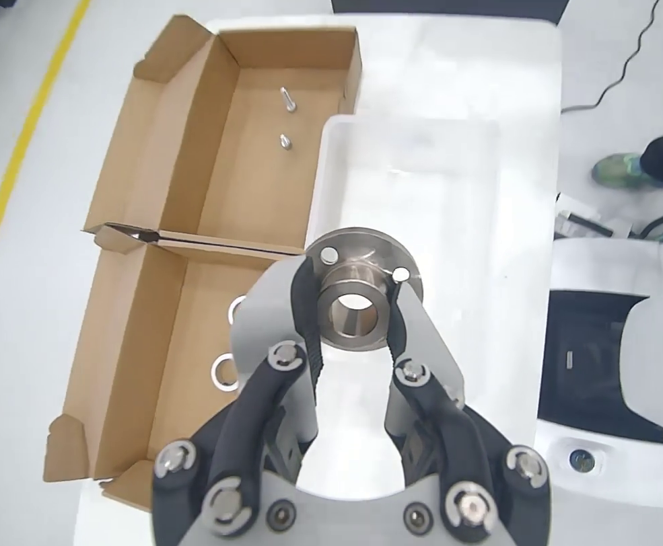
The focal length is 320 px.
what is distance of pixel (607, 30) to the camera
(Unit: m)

1.157m.

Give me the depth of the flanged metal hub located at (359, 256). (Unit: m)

0.124m.

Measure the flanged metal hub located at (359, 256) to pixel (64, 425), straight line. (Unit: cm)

65.5cm.

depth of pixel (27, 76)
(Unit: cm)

169.5cm.

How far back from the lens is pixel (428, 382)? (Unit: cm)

8.3cm.

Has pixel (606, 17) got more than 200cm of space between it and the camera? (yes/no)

No.

